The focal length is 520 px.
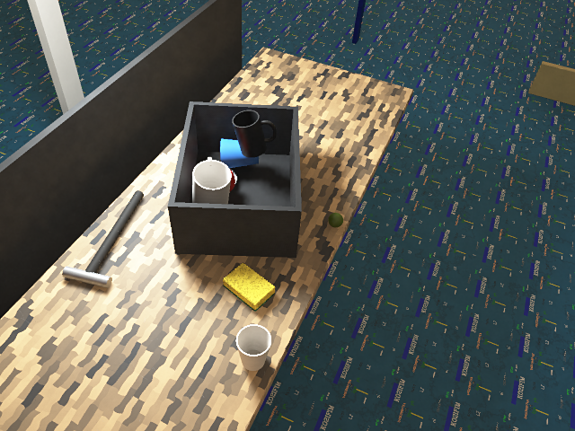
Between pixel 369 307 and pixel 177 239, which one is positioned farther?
pixel 369 307

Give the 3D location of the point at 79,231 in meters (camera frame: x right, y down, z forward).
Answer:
(-0.584, 0.044, 1.451)

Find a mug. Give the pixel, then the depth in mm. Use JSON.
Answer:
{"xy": [211, 179], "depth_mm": 1311}

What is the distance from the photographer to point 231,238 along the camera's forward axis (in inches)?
48.61

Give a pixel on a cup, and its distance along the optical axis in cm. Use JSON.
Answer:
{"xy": [234, 154], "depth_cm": 140.5}

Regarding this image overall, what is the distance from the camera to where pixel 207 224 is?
119.6 centimetres

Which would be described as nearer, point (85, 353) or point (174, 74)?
point (85, 353)

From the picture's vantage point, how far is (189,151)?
135.7 centimetres

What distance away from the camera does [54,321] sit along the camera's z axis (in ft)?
3.708

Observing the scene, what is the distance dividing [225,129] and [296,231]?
1.423 feet

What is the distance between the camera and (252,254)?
1.281m

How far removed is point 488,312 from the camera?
2.157m

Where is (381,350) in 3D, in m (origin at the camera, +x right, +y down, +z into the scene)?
(0.365, 0.526, 2.009)

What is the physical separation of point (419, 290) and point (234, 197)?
1130mm

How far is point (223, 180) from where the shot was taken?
1298 mm

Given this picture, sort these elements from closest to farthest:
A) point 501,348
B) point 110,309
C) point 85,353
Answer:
point 85,353 < point 110,309 < point 501,348

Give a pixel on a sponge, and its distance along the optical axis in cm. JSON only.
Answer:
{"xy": [249, 286], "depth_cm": 118.9}

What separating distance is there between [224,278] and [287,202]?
31.9cm

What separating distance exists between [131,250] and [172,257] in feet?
0.343

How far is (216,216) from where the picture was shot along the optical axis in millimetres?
1178
